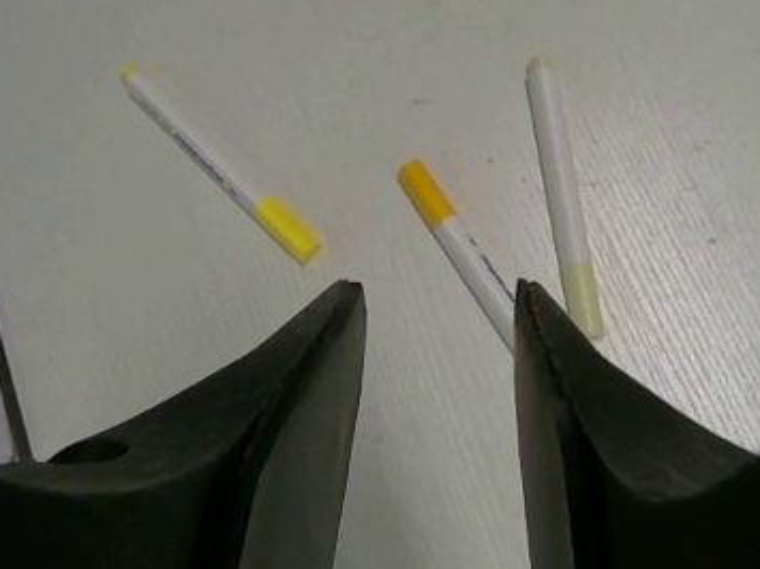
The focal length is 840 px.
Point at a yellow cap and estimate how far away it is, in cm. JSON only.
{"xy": [427, 197], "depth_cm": 35.1}
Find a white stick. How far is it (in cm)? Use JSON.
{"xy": [542, 84], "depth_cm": 36.4}
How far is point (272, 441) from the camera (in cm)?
8.5
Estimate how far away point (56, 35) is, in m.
0.388
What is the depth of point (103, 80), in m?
0.380
